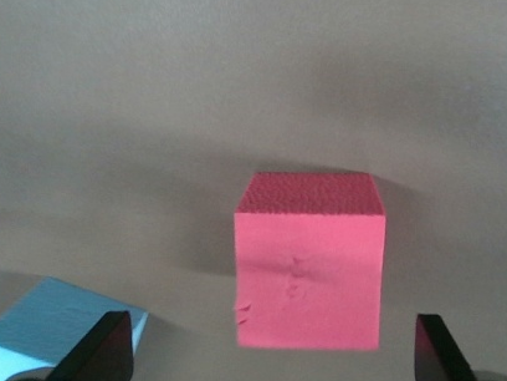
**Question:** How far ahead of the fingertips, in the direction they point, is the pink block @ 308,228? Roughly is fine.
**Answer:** 1 in in the pointing direction.

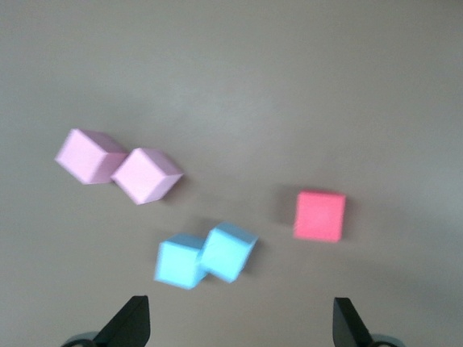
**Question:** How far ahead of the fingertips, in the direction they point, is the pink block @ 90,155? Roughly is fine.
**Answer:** 12 in in the pointing direction.

